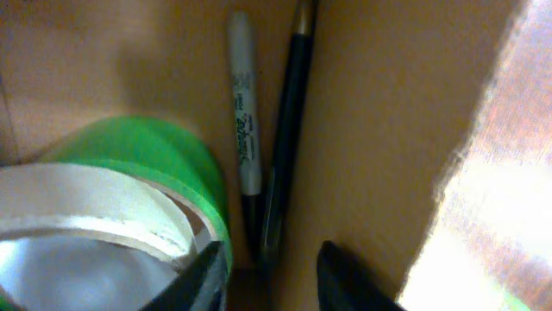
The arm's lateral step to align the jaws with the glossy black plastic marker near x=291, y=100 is 0.008 metres right.
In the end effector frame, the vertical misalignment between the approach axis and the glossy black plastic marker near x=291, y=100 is 0.036 metres up.
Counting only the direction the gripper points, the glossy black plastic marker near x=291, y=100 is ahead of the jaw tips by 0.067 metres.
